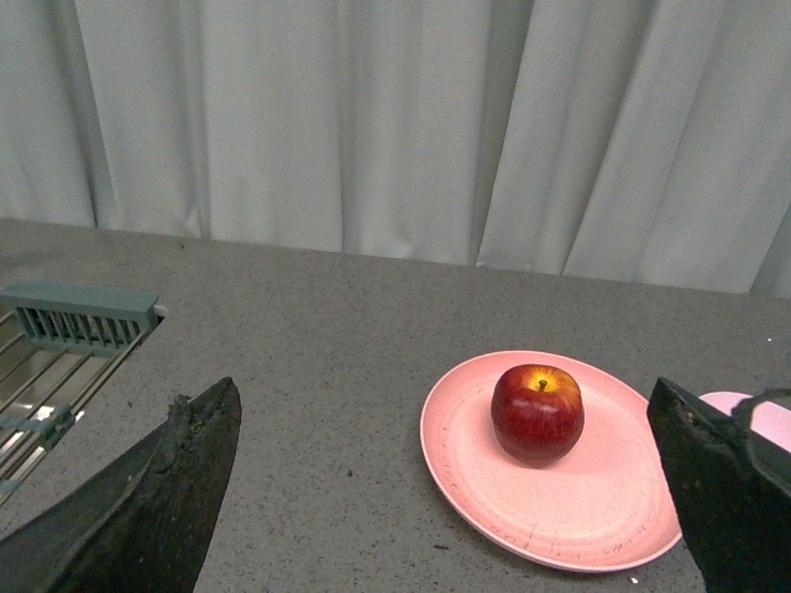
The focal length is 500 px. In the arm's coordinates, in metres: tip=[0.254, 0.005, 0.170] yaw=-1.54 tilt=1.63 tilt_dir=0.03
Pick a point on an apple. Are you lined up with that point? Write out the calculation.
Apple: at (537, 400)
Spot straight below the gripper: below the image
Offset right in the image ≈ 0.110 m
Offset up in the image ≈ 0.235 m
Image right, in the arm's axes = (cos(yaw), sin(yaw)) = (cos(-1.54), sin(-1.54)) = (0.031, -1.000)
Image up, in the arm's axes = (-sin(yaw), cos(yaw)) = (1.000, 0.031)
Move = offset right × image right + offset up × image up = 0.110 × (0.031, -1.000) + 0.235 × (1.000, 0.031) = (0.238, -0.103) m
Target = tip + move = (0.254, 0.005) + (0.238, -0.103) = (0.492, -0.098) m
Length of the move = √(0.238² + (-0.103)²) = 0.259 m
Lined up (within 0.02 m)? 0.259 ≥ 0.02, so no
